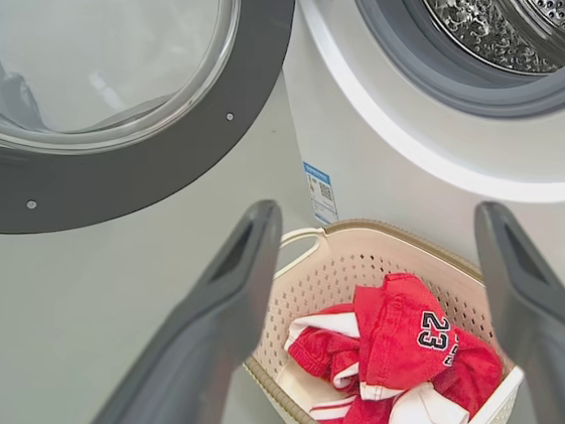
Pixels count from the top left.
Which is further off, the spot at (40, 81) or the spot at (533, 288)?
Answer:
spot at (40, 81)
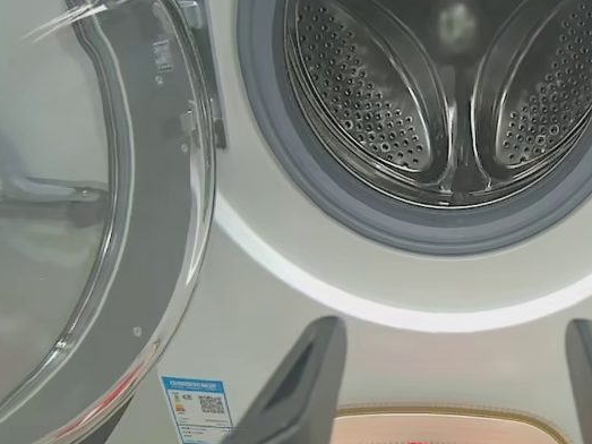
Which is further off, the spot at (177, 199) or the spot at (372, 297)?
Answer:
spot at (372, 297)
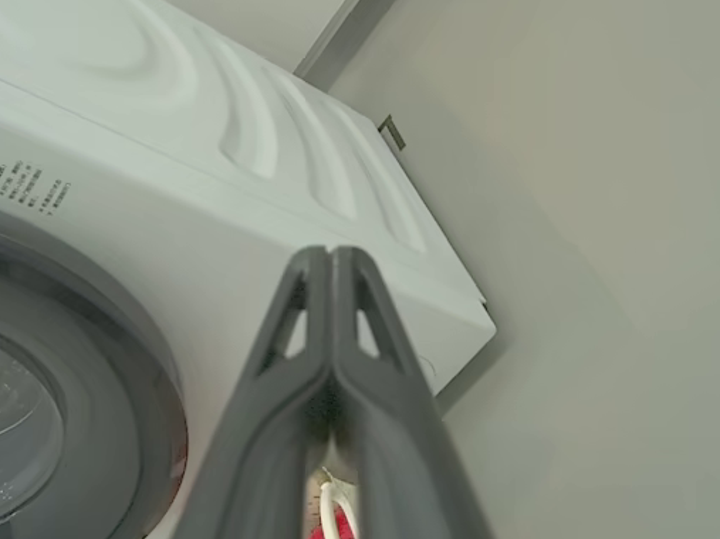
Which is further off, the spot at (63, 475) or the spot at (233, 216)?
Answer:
spot at (63, 475)
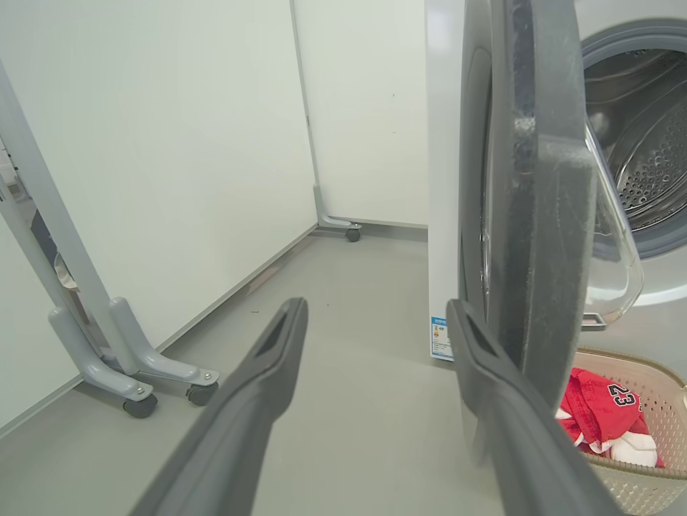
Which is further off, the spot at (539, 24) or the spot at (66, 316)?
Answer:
spot at (66, 316)
